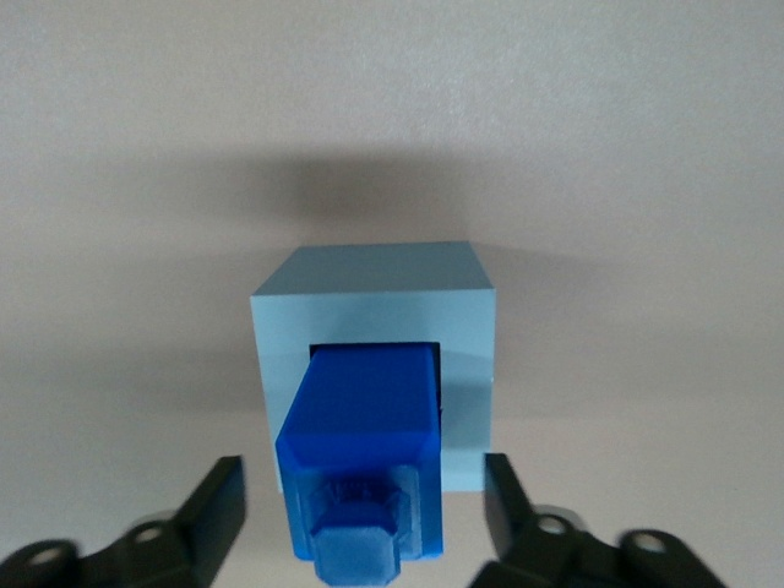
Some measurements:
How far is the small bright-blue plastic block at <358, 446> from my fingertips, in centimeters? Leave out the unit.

3.1

